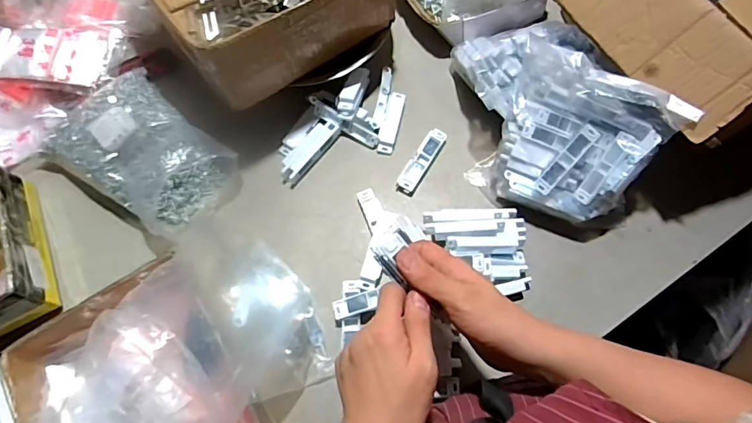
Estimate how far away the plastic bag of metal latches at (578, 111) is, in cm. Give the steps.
Edges: (452, 51), (638, 176)
True span: about 28.1 cm
Apparent span = sqrt((638 - 452)^2 + (176 - 51)^2) = 224 px
Focal length: about 480 px
Depth = focal length * true span / apparent span = 480 * 28.1 / 224 = 60.2 cm
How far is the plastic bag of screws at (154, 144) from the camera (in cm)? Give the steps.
Edges: (89, 94), (218, 208)
True span: about 21.4 cm
Apparent span = sqrt((218 - 89)^2 + (208 - 94)^2) = 172 px
Depth = focal length * true span / apparent span = 480 * 21.4 / 172 = 59.7 cm
